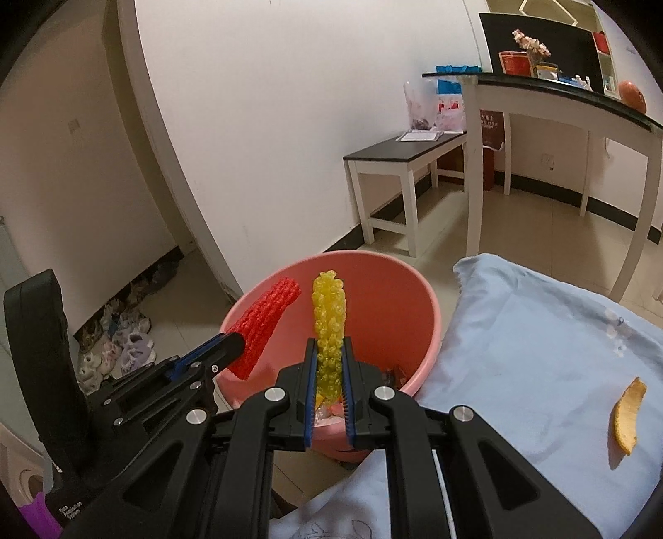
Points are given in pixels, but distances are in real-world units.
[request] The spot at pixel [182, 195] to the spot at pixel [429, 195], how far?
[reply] approx. 143.9 cm
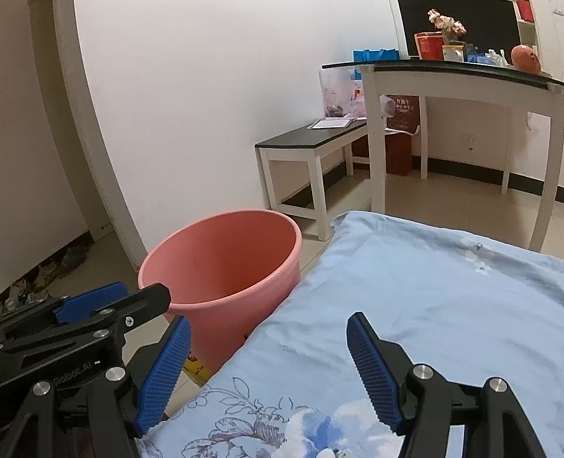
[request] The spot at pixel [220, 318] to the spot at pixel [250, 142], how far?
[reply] approx. 103.9 cm
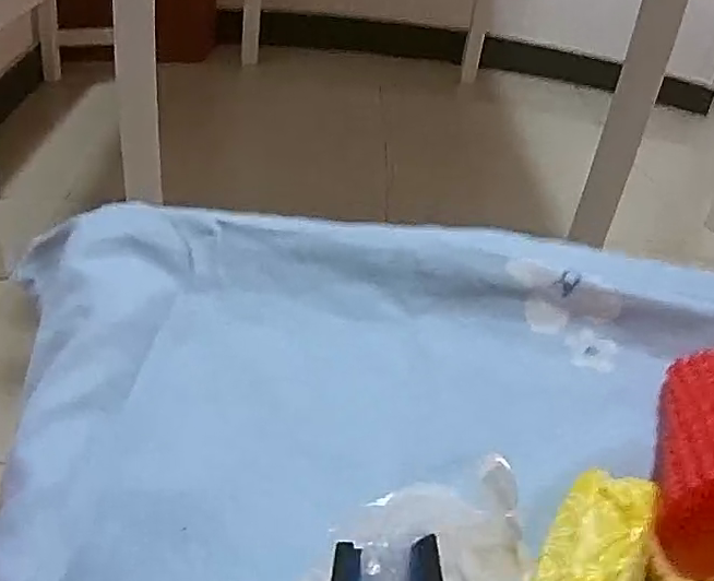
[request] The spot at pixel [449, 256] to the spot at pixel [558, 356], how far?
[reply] approx. 5.8 cm
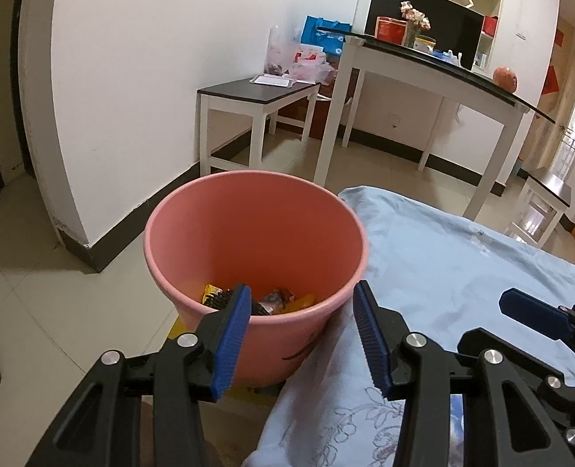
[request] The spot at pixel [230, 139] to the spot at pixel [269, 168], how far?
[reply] approx. 27.6 cm
